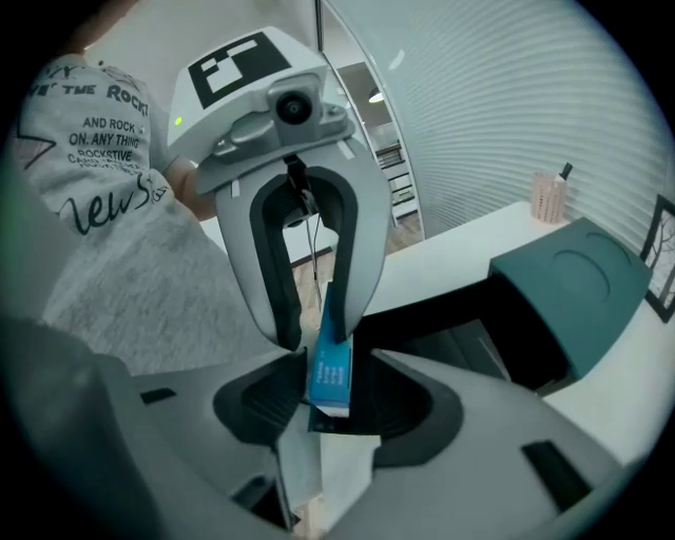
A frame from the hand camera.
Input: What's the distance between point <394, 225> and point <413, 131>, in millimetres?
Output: 1492 millimetres
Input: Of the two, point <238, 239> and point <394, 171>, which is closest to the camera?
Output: point <238, 239>
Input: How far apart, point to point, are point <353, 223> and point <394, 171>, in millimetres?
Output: 2162 millimetres
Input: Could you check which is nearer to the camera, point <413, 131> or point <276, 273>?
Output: point <276, 273>
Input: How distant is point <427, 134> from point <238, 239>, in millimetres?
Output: 894 millimetres
